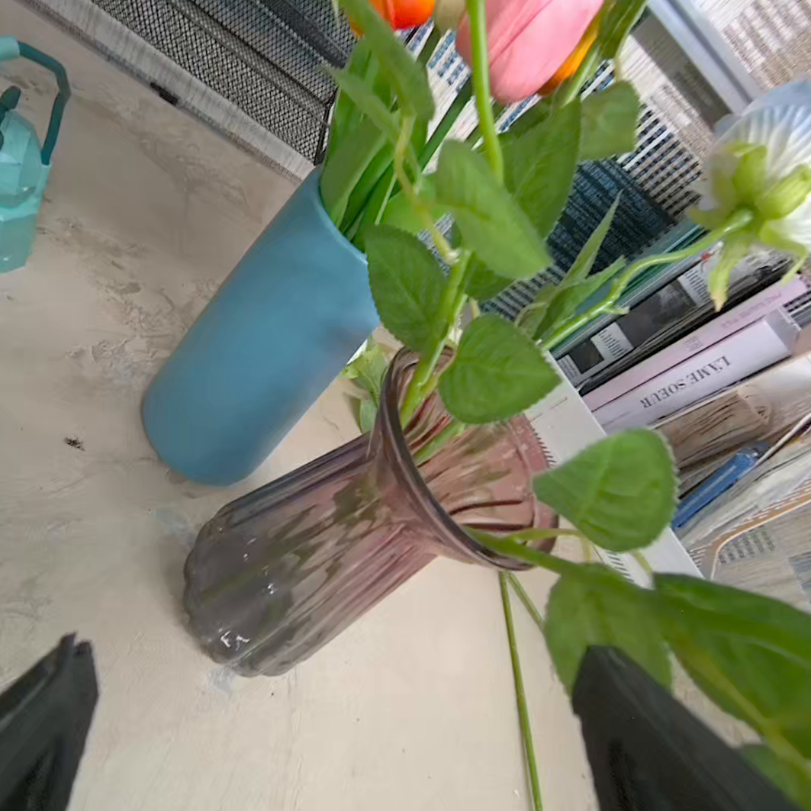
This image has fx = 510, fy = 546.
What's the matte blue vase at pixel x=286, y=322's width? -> Roughly 3.1 in.
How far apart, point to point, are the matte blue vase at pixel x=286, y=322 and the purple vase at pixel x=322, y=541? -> Roughly 4.0 in.
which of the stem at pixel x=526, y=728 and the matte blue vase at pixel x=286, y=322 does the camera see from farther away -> The stem.
